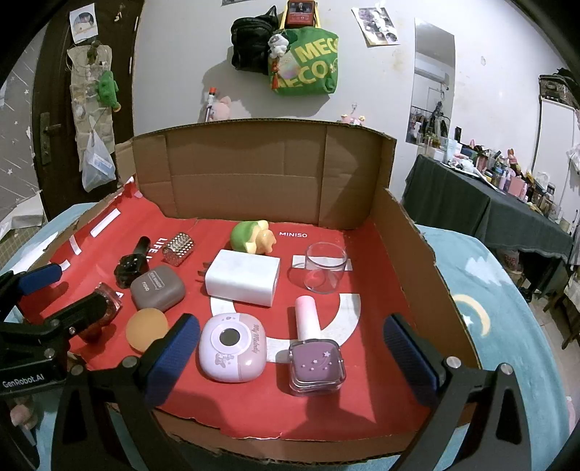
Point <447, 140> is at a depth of 91.2 cm.
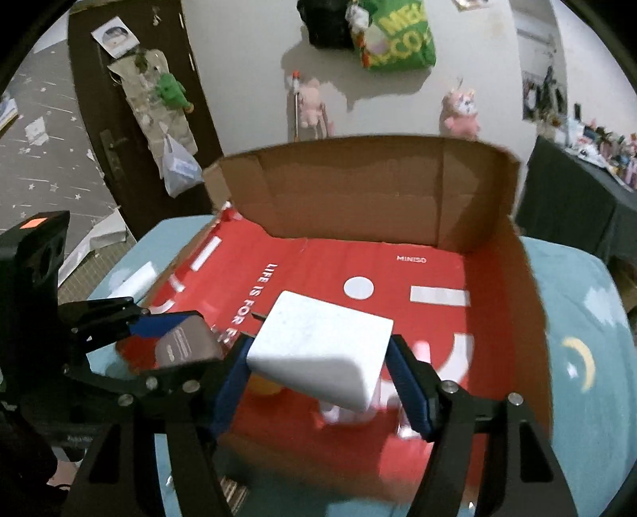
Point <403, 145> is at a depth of 20.6 cm.
